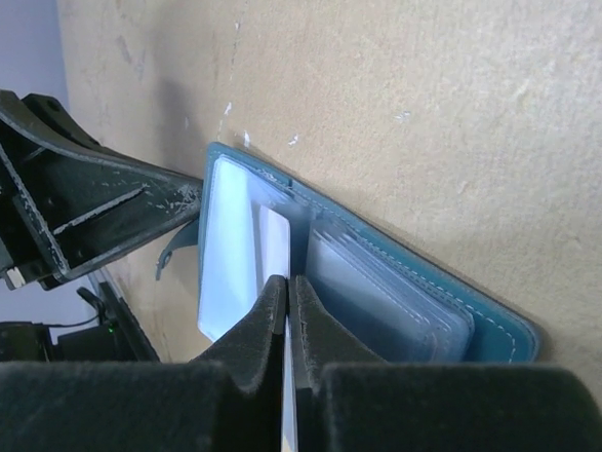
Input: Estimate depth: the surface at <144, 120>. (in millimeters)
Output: approximately 320mm
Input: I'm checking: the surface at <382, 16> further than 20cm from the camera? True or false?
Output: false
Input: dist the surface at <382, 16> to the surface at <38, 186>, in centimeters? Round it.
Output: approximately 18cm
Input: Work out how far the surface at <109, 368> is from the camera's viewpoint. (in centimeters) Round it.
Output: approximately 3cm
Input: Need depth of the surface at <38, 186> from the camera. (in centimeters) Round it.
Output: approximately 22cm
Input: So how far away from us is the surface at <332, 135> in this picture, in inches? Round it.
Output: approximately 6in
